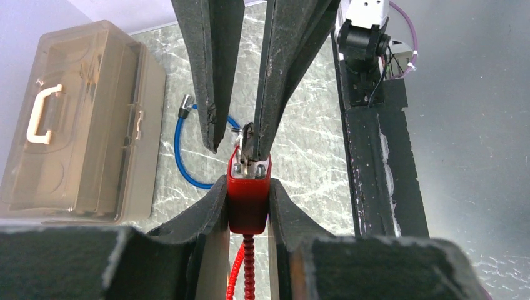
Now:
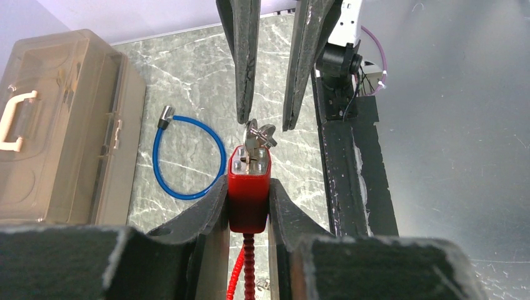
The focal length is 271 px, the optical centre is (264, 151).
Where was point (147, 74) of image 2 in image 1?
[166, 62]
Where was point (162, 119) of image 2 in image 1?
[183, 108]
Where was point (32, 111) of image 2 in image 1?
[59, 105]
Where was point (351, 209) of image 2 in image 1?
[376, 199]
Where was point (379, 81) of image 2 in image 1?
[409, 62]
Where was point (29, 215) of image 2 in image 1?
[61, 205]
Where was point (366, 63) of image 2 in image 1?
[394, 42]
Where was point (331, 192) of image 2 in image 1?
[355, 182]
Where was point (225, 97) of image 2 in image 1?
[244, 84]
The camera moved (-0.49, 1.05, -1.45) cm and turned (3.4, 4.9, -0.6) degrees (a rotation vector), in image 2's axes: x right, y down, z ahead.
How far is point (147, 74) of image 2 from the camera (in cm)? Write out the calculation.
Same point in image 1: (166, 62)
Lens distortion: small
With the camera's turn undone = (166, 62) rotated by (-3.4, -4.9, 0.6) degrees = (142, 76)
Parallax in x = 142 - 147 = -5 px, too small to triangulate
Depth ~ 76.0 cm
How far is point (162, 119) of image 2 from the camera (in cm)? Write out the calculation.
Same point in image 1: (183, 108)
Lens distortion: small
With the camera's turn undone = (183, 108) rotated by (-3.4, -4.9, 0.6) degrees = (158, 122)
Parallax in x = 158 - 162 = -4 px, too small to triangulate
Depth ~ 67.8 cm
